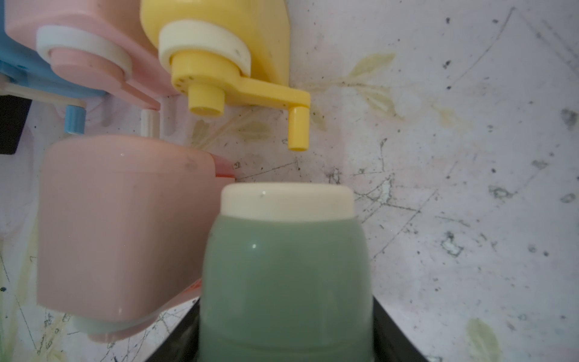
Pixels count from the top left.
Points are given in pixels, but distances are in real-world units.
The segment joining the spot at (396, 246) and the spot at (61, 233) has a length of 6.3in.
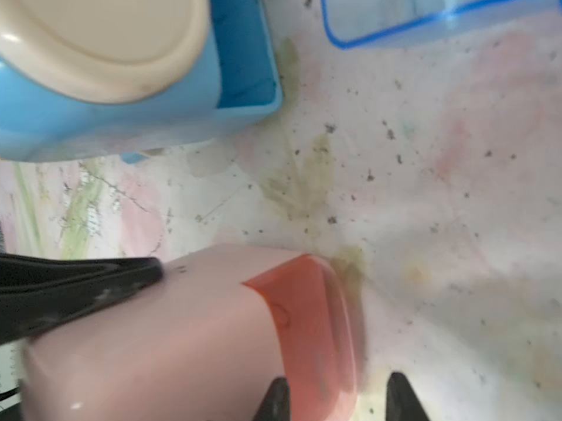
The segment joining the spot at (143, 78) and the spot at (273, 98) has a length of 2.1in.
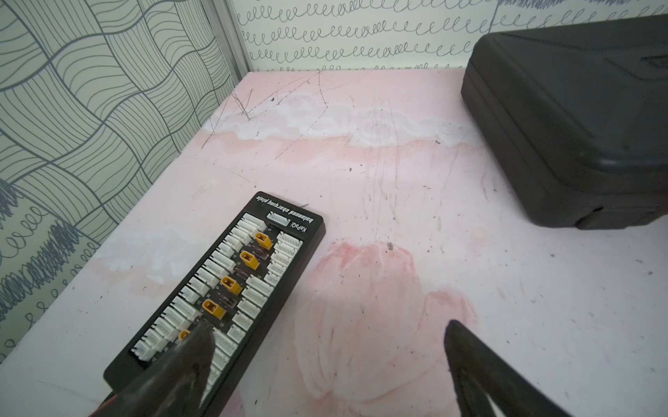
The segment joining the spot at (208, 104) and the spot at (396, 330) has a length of 16.0in.
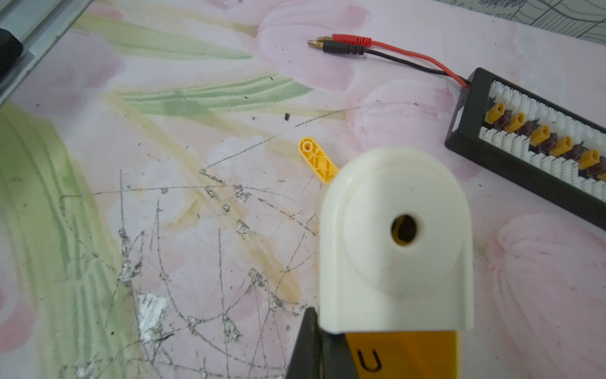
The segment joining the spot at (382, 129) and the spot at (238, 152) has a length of 4.1in.
